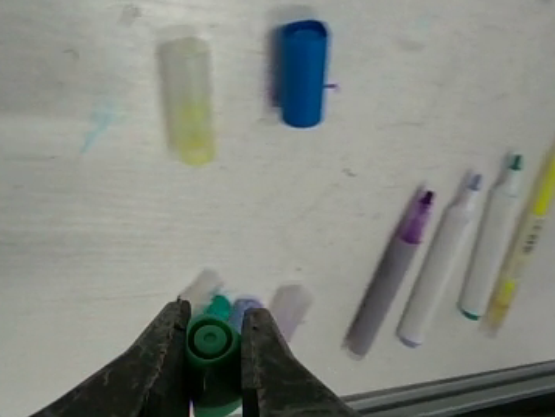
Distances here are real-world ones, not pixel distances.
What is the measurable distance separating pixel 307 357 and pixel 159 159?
0.16 metres

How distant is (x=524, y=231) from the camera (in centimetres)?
32.5

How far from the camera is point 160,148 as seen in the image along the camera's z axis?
0.20 m

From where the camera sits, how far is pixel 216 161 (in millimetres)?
216

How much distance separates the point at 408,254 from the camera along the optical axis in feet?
0.94

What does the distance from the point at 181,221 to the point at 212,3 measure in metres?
0.08

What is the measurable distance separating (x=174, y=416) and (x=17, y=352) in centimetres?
15.6

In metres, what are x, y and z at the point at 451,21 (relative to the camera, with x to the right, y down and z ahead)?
(0.062, -0.066, 0.225)

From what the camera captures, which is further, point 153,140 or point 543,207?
point 543,207

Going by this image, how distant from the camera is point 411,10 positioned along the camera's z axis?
21.4 centimetres

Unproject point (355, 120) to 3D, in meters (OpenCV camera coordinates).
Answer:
(0.029, -0.033, 0.234)

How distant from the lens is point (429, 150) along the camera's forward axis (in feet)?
0.86

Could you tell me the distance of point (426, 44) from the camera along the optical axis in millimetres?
227

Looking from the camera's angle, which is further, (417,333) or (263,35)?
(417,333)

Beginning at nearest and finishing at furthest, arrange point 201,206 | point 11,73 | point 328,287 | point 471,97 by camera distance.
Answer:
point 11,73, point 201,206, point 471,97, point 328,287

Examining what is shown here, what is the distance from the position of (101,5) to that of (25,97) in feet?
0.11

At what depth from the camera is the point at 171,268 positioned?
0.24 metres

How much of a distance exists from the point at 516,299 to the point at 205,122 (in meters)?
0.27

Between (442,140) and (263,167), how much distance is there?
0.08 meters

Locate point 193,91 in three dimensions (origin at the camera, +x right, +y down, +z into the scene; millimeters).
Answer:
(-25, -35, 185)

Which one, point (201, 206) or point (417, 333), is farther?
point (417, 333)

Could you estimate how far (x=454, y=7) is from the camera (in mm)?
222

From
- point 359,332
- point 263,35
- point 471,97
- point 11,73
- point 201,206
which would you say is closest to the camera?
point 11,73
